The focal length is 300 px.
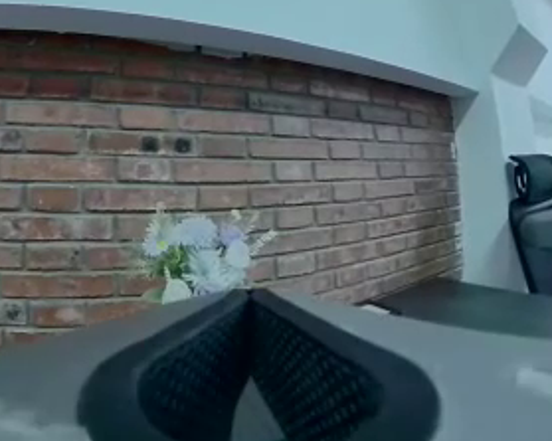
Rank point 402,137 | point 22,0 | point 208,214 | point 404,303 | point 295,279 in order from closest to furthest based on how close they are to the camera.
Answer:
1. point 22,0
2. point 208,214
3. point 295,279
4. point 404,303
5. point 402,137

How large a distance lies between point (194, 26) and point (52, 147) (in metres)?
0.37

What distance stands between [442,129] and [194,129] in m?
0.93

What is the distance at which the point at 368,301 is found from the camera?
2.878 ft

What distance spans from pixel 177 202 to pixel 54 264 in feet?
0.91

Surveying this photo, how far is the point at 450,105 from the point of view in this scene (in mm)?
1062

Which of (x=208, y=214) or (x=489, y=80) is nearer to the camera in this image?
(x=208, y=214)

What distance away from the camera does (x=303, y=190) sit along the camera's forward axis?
0.76m

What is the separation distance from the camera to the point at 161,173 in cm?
58.7

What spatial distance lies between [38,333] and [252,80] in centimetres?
73.3

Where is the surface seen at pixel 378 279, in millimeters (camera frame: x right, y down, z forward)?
(306, 184, 914)

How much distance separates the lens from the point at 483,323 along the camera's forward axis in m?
0.67

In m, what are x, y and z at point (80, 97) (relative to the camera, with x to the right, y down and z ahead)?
(-0.394, -0.229, 0.484)

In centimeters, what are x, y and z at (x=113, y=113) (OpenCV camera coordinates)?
(-33.1, -20.5, 52.2)

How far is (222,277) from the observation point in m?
0.45

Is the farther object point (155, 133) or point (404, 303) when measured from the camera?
point (404, 303)

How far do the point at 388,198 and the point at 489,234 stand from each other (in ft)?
1.57

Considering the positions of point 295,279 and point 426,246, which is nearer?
point 295,279

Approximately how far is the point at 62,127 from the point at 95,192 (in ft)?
0.49

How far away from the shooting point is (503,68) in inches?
34.80

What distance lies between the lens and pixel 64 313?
0.52 meters

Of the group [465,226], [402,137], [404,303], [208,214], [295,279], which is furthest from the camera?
[465,226]

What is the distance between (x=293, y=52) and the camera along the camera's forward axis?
0.61 metres
